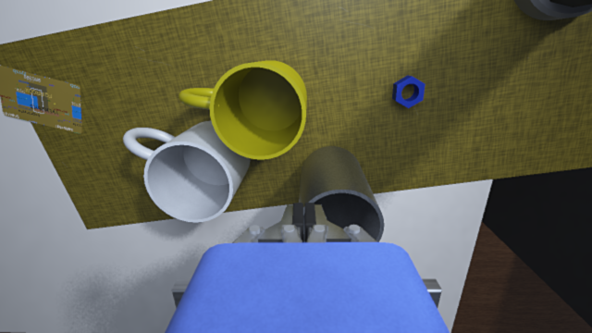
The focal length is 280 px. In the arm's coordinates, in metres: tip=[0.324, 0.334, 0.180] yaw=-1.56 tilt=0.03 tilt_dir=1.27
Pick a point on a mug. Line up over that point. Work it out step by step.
Mug: at (340, 178)
Spot straight below the gripper: (306, 137)
Gap right in the picture ≈ 0.029 m
Gap up in the picture ≈ -0.009 m
Picture right, in the arm's axes = (cos(yaw), sin(yaw)) = (cos(-1.56), sin(-1.56)) = (0.011, -1.000)
Picture up, in the arm's axes = (-sin(yaw), cos(yaw)) = (1.000, 0.011)
Move = gap right × picture right + gap up × picture up = 0.029 × (0.011, -1.000) + (-0.009) × (1.000, 0.011) = (-0.009, -0.029) m
Target = tip + move = (0.324, 0.334) + (-0.009, -0.029) = (0.315, 0.305) m
Length of the move = √((-0.009)² + (-0.029)²) = 0.030 m
Lined up to begin with (within 0.02 m)? 0.030 ≥ 0.02, so no
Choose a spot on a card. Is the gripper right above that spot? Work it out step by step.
Card: at (41, 100)
Spot straight below the gripper: (306, 137)
Gap right in the picture ≈ -0.283 m
Gap up in the picture ≈ 0.044 m
Picture right, in the arm's axes = (cos(yaw), sin(yaw)) = (cos(-1.56), sin(-1.56)) = (0.011, -1.000)
Picture up, in the arm's axes = (-sin(yaw), cos(yaw)) = (1.000, 0.011)
Move = gap right × picture right + gap up × picture up = -0.283 × (0.011, -1.000) + 0.044 × (1.000, 0.011) = (0.041, 0.283) m
Target = tip + move = (0.324, 0.334) + (0.041, 0.283) = (0.365, 0.617) m
Length of the move = √(0.041² + 0.283²) = 0.286 m
Lined up (within 0.02 m)? 0.286 ≥ 0.02, so no
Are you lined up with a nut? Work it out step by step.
Nut: at (413, 97)
Spot straight below the gripper: (306, 137)
Gap right in the picture ≈ 0.105 m
Gap up in the picture ≈ 0.042 m
Picture right, in the arm's axes = (cos(yaw), sin(yaw)) = (cos(-1.56), sin(-1.56)) = (0.011, -1.000)
Picture up, in the arm's axes = (-sin(yaw), cos(yaw)) = (1.000, 0.011)
Move = gap right × picture right + gap up × picture up = 0.105 × (0.011, -1.000) + 0.042 × (1.000, 0.011) = (0.043, -0.105) m
Target = tip + move = (0.324, 0.334) + (0.043, -0.105) = (0.367, 0.229) m
Length of the move = √(0.043² + (-0.105)²) = 0.113 m
Lined up (within 0.02 m)? 0.113 ≥ 0.02, so no
